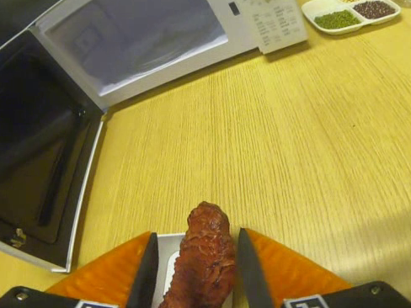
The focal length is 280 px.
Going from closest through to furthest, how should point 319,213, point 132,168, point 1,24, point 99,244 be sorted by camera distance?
point 319,213 < point 99,244 < point 132,168 < point 1,24

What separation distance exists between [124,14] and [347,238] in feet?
1.35

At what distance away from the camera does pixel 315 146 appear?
0.26 m

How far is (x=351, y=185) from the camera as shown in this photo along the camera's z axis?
0.706 feet

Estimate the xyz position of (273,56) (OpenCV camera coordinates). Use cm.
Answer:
(10.1, -16.2, 37.4)

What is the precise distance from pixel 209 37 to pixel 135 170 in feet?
0.82

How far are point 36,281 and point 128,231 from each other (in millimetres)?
182

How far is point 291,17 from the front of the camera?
0.32 m

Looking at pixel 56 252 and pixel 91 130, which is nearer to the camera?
pixel 56 252

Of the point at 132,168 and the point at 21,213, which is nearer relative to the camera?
the point at 21,213

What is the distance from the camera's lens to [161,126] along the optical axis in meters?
0.40

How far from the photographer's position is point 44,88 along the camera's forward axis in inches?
13.47

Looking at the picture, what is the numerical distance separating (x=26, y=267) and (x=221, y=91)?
43.1 cm

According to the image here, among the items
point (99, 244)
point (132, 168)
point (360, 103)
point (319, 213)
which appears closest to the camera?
point (319, 213)

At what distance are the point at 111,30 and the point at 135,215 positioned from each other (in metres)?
0.31

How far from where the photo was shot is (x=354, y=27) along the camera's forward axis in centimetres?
31.2

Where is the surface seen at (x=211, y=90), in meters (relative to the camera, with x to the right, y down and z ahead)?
(0.010, -0.107, 0.396)

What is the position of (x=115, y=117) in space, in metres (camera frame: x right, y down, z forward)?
(-0.165, -0.075, 0.485)

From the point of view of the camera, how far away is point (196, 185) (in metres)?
0.30

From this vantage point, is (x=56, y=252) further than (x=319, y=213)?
Yes

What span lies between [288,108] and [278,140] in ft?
0.17

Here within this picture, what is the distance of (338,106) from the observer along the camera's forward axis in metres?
0.27

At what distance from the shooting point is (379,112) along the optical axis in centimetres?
23.7
